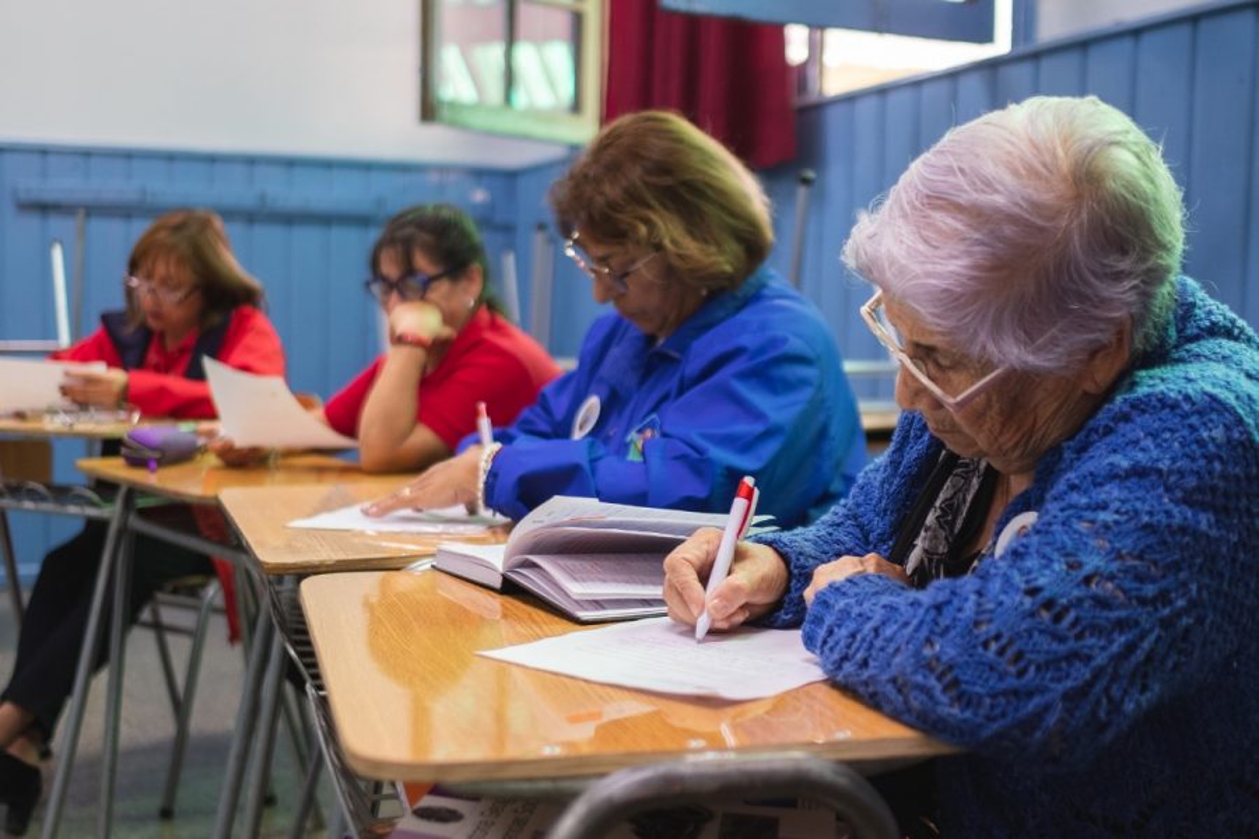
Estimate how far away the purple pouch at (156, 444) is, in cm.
248.0
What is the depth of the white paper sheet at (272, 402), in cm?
246.7
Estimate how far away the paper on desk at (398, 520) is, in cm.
183.2
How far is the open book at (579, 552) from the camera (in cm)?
132.5
